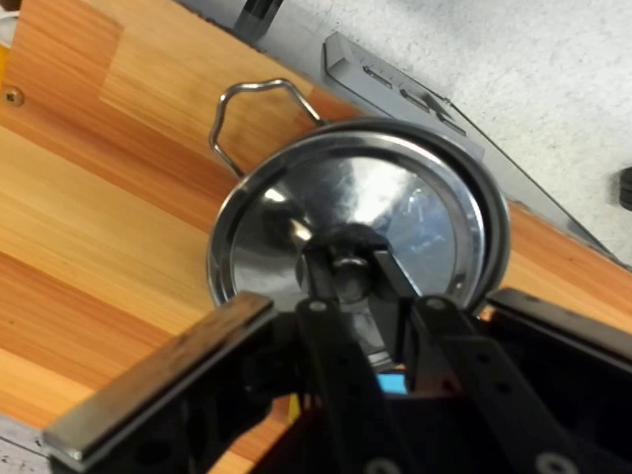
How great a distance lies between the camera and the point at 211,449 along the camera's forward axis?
9.8 cm

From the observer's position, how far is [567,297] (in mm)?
222

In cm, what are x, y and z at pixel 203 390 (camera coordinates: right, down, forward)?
(-2.3, 3.1, 9.5)

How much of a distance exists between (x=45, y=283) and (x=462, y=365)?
0.642 ft

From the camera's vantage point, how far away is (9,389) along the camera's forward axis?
249 mm

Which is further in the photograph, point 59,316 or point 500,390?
point 59,316

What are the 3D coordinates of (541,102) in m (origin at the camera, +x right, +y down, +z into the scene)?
(0.395, -0.238, 0.888)

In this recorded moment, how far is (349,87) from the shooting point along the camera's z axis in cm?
28.8

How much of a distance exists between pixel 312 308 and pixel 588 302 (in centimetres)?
15.3

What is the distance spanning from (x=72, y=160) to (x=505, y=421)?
180 mm

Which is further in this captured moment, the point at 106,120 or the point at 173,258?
the point at 173,258

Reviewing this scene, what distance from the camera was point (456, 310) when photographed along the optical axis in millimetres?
130

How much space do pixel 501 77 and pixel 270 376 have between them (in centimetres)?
87.9

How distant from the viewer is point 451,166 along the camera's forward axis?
17.3cm

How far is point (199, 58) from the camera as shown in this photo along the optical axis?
0.570ft

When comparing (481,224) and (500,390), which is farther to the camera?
(481,224)

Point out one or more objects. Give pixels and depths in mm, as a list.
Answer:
- round silver lid [278,210]: 173 mm
- small shiny steel pot [496,246]: 183 mm

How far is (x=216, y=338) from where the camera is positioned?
0.358 feet
